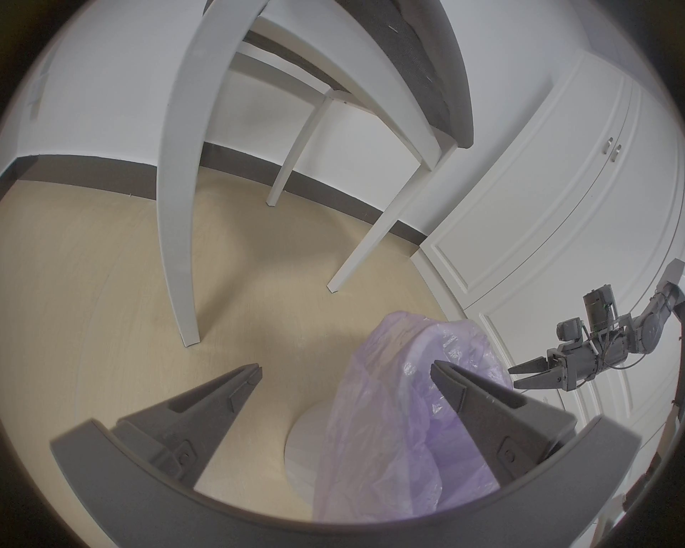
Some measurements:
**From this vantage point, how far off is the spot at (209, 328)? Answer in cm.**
25.3

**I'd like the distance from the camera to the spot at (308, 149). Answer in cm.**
61.0

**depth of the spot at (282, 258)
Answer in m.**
0.452

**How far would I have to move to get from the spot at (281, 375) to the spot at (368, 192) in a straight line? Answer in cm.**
82.4

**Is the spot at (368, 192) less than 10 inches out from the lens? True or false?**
False.

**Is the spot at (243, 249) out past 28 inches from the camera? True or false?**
False.

